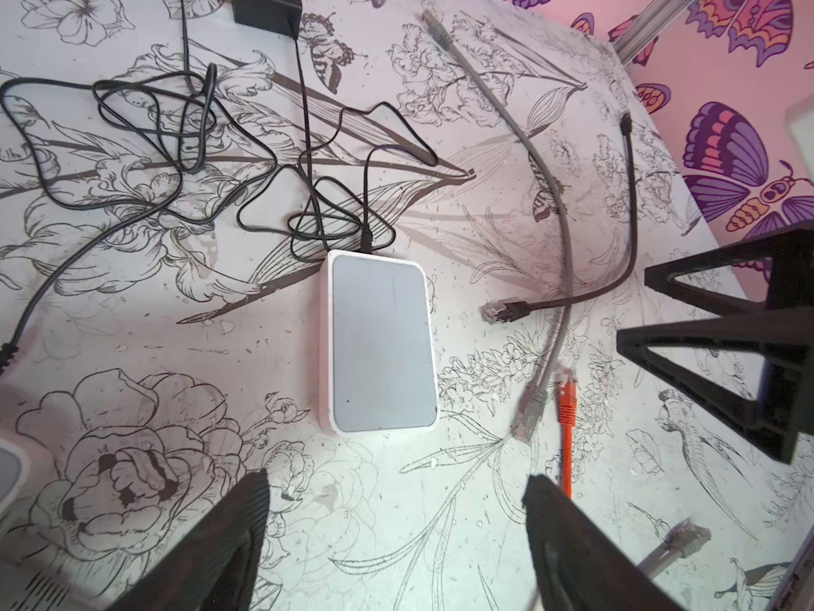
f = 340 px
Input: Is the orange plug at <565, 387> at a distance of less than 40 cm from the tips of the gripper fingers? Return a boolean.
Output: true
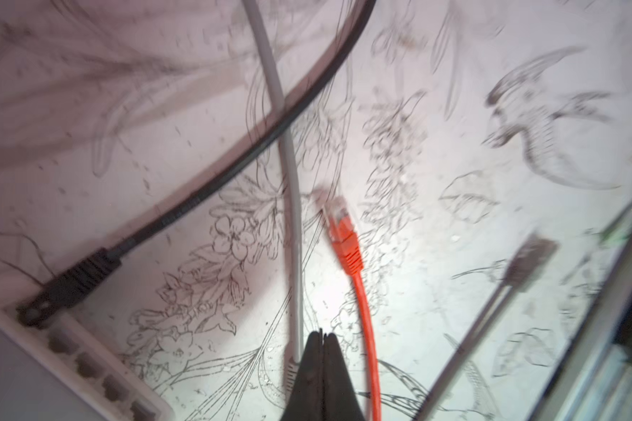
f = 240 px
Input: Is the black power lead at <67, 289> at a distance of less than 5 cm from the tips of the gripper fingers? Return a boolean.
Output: false
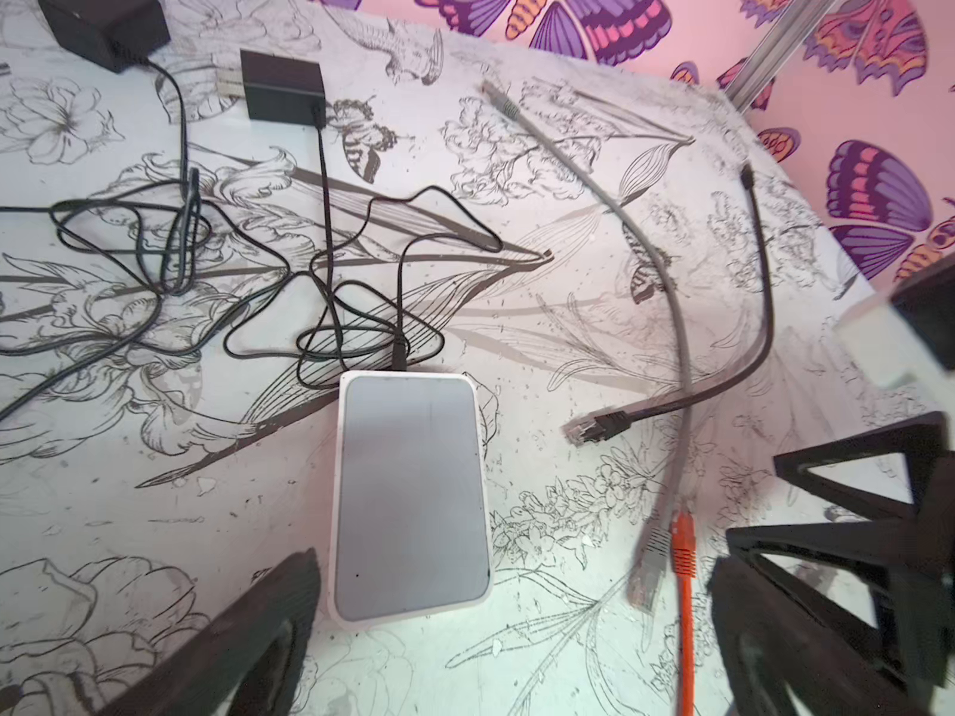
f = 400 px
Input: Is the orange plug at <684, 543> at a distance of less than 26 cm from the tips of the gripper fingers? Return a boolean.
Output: true
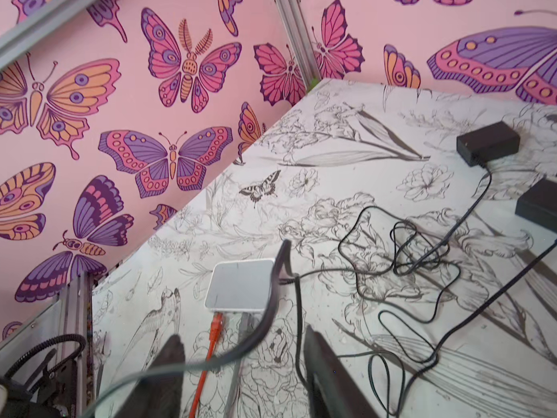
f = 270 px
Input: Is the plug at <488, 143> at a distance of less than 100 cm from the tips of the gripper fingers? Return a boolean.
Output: true
